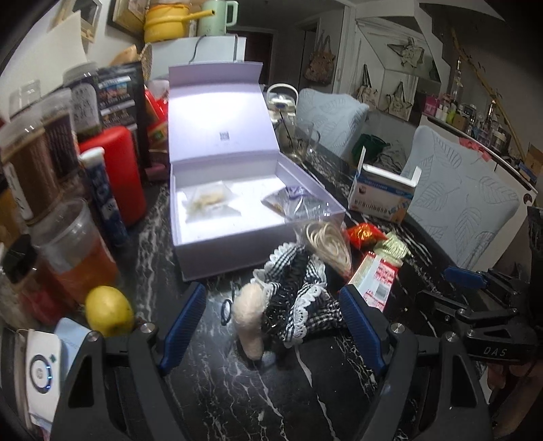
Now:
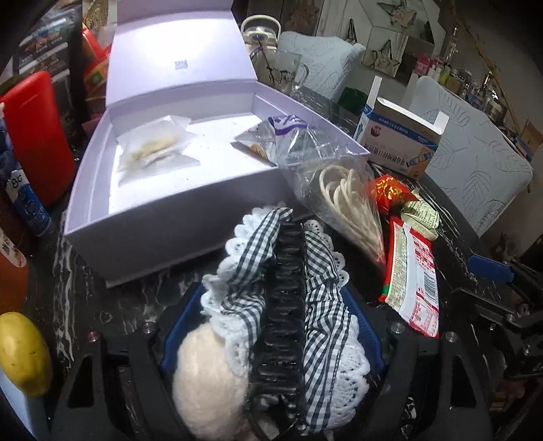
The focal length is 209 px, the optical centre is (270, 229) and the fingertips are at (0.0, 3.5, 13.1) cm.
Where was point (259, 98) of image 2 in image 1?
[280, 165]
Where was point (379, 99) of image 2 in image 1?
[363, 166]
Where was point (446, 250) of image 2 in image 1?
[414, 274]
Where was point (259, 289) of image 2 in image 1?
[280, 279]
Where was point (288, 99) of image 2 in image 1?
[299, 170]
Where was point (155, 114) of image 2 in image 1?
[207, 173]
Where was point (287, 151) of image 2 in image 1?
[294, 211]
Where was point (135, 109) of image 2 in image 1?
[192, 168]
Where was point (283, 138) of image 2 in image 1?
[293, 202]
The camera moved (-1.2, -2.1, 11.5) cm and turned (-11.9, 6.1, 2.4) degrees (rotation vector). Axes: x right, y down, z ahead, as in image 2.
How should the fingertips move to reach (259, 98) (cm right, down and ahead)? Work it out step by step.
In image 1: (280, 165)
Lens distortion: too large to triangulate
Depth by eye ≈ 26.4 cm
Right of the camera ≈ -1.7 cm
Down from the camera ≈ -19.3 cm
Offset = (right, down, depth) - fingertips = (-1.7, -19.3, 26.4) - (0.0, 3.5, 13.1) = (-1.7, -22.8, 13.3) cm
If I closed now, would that point be between the fingertips? no
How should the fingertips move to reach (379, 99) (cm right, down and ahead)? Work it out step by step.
In image 1: (363, 166)
Lens distortion: too large to triangulate
Depth by eye ≈ 19.5 cm
Right of the camera ≈ 13.5 cm
Down from the camera ≈ -16.0 cm
Offset = (right, down, depth) - fingertips = (13.5, -16.0, 19.5) - (0.0, 3.5, 13.1) = (13.5, -19.5, 6.4) cm
If I closed now, would that point be between the fingertips? no
